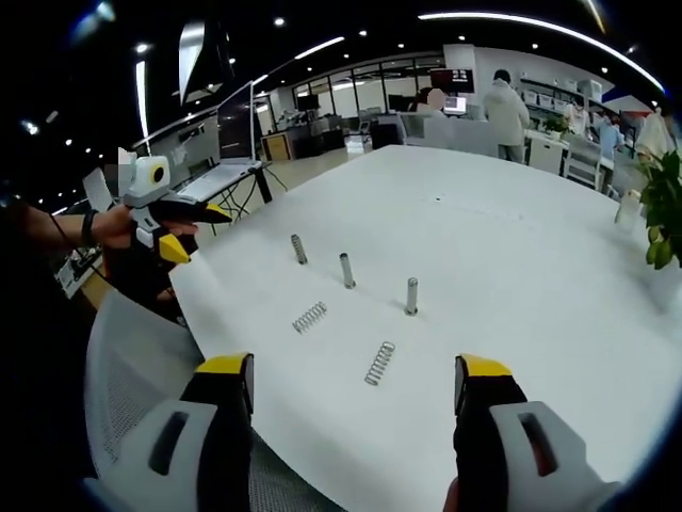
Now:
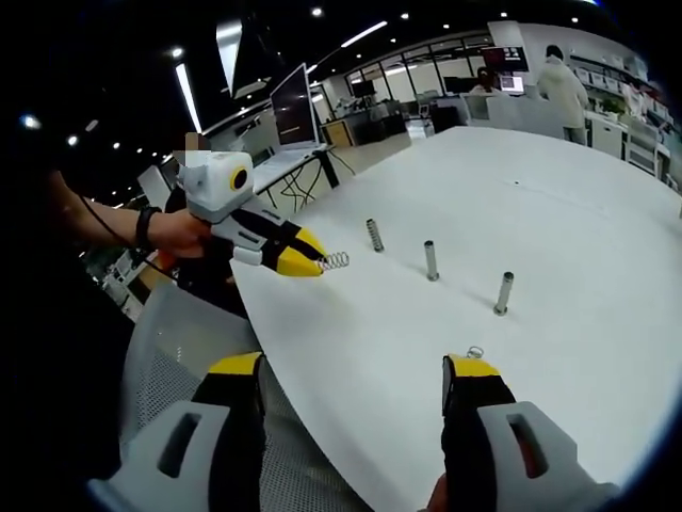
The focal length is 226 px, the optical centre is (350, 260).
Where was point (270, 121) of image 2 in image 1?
[213, 130]
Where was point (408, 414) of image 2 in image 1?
[332, 403]
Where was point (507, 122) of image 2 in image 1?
[442, 140]
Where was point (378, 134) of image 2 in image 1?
[317, 149]
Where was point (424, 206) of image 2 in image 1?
[347, 222]
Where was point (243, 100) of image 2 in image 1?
[191, 106]
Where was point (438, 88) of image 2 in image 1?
[382, 105]
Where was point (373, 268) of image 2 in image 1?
[296, 278]
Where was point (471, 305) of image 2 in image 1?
[383, 308]
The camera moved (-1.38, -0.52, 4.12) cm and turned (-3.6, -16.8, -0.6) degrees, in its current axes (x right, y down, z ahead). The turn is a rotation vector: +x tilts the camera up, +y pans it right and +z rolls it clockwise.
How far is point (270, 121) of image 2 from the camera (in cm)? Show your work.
In image 1: (213, 130)
Lens distortion: too large to triangulate
Estimated depth ≈ 482.9 cm
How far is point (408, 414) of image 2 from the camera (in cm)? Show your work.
In image 1: (332, 403)
Lens distortion: too large to triangulate
Estimated depth ≈ 17.4 cm
